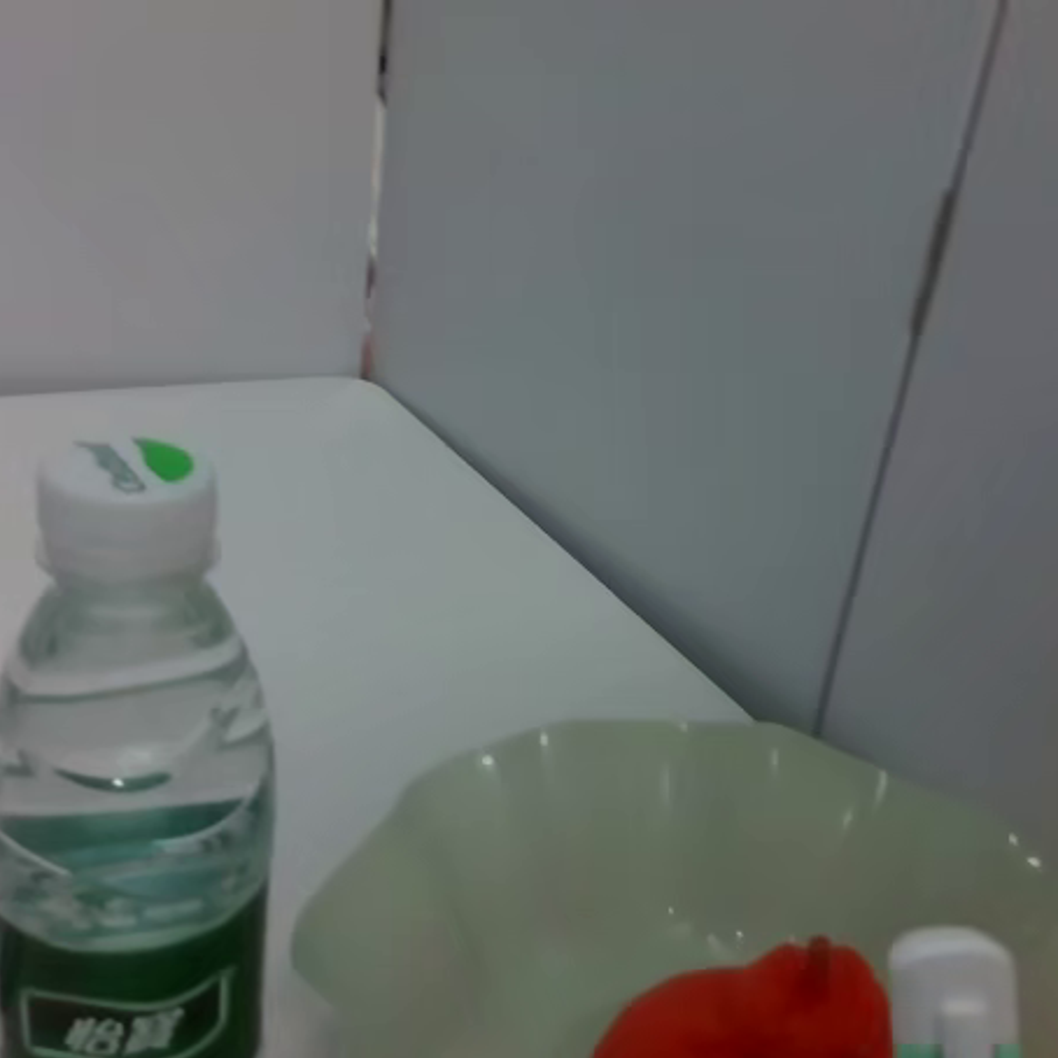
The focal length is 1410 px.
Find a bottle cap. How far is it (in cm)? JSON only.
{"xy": [124, 506], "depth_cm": 25.8}
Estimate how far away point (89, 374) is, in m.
0.752
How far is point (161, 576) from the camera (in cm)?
26.9
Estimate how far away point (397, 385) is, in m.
0.804
